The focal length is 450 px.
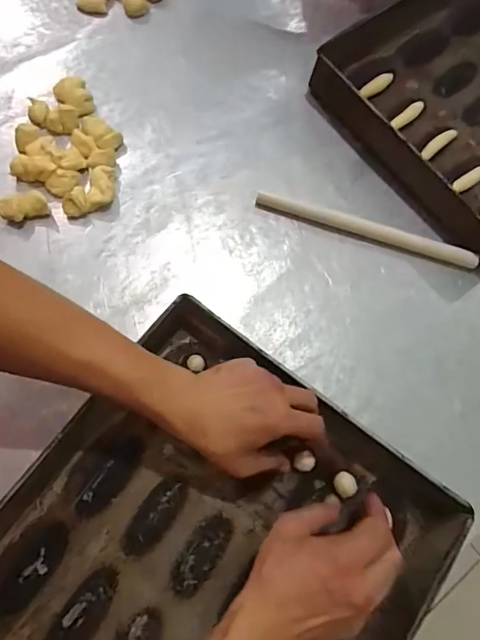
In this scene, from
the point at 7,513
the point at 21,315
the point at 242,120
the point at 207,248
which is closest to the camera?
the point at 21,315

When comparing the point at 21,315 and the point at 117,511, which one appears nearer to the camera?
the point at 21,315

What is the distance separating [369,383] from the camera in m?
0.540

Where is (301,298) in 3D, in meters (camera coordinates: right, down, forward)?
(0.074, -0.027, 0.555)

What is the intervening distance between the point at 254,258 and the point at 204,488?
0.273 metres

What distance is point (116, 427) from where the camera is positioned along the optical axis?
0.489 m

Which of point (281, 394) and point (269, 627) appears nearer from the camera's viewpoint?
point (269, 627)

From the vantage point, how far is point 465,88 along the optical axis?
0.671 meters

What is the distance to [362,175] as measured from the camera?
0.608 metres

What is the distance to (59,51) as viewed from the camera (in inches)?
24.85

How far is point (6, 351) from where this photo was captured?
341 millimetres

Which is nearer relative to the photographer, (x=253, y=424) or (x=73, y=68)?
(x=253, y=424)

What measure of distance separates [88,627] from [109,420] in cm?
19.4

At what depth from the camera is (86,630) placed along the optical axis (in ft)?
1.440

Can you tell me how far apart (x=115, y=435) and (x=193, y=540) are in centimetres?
13.5

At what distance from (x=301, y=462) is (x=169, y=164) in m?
0.401

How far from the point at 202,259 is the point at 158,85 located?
0.926 ft

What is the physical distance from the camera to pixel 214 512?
0.478m

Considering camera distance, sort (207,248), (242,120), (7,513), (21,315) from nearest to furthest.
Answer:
(21,315)
(7,513)
(207,248)
(242,120)

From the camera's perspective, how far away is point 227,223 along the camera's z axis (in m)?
0.572

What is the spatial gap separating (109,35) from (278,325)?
497 millimetres

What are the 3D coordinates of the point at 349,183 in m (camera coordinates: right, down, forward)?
(0.143, -0.179, 0.595)

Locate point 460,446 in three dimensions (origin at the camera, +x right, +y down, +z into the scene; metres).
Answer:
(0.245, 0.141, 0.520)
